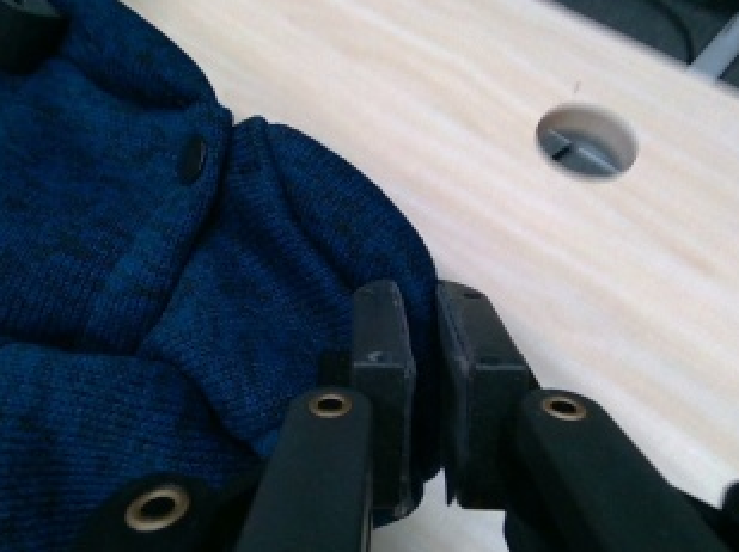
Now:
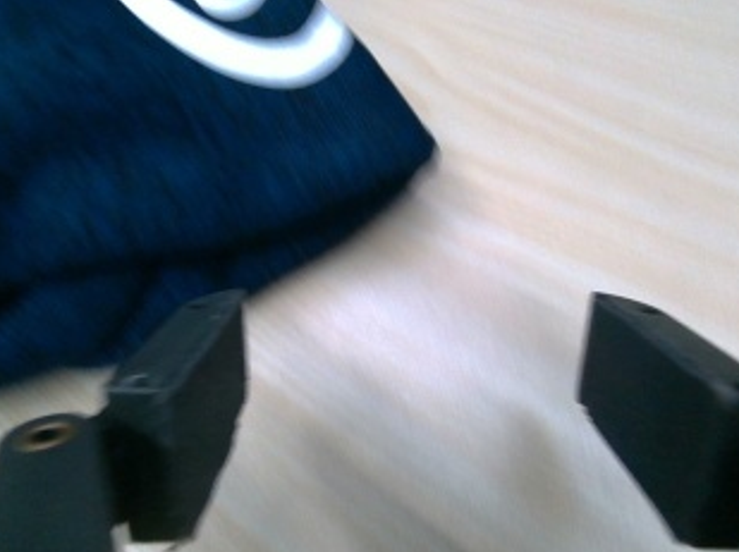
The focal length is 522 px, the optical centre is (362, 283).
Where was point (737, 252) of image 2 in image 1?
out of view
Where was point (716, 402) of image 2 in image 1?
on the gripper
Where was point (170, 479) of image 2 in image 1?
on the gripper
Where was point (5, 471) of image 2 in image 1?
on the gripper
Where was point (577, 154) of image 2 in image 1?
out of view
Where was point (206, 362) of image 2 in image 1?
on the gripper
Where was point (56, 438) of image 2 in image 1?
on the gripper
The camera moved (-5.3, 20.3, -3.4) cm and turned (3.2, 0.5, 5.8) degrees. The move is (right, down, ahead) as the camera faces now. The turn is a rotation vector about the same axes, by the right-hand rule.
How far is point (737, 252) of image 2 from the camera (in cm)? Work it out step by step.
Match in image 1: out of view, so can't triangulate
Depth by eye: about 14.3 cm
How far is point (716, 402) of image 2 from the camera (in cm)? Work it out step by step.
Match in image 1: it moves with the camera, so can't triangulate
Depth by eye: about 6.3 cm
